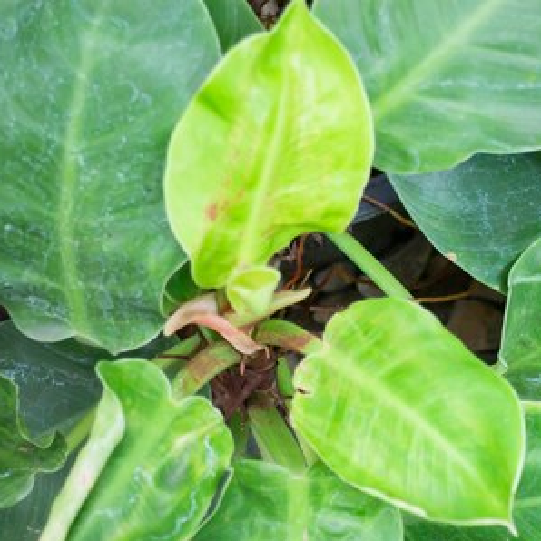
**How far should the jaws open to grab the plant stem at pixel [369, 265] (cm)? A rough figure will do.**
The plant stem at pixel [369, 265]: about 1 cm.

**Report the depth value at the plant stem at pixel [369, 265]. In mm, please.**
Somewhere near 949 mm.

